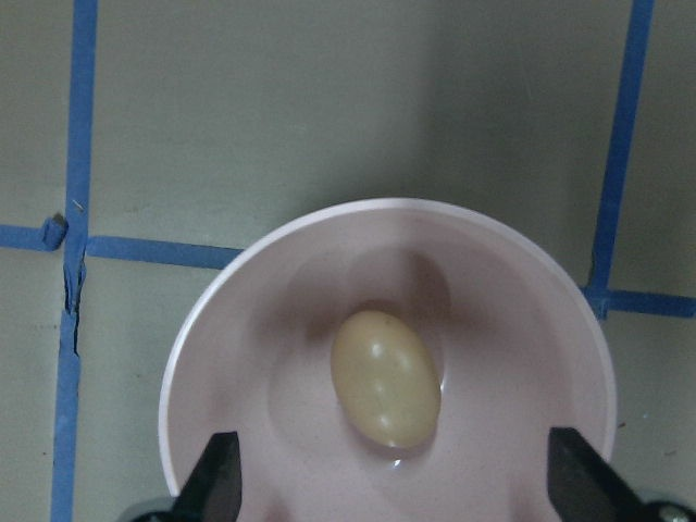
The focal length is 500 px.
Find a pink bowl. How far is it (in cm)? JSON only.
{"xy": [511, 332], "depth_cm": 20.1}
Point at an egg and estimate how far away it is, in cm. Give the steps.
Location: (385, 380)
Endpoints: (360, 311), (409, 446)
Size in the image = √((409 - 360)² + (446 - 311)²) = 144 px
Real size ≈ 5.7 cm
Depth = focal length × real size / size in the image = 500 × 5.7 / 144 = 19.8 cm
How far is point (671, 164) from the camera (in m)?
0.228
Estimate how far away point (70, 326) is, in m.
0.226
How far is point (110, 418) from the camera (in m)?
0.233
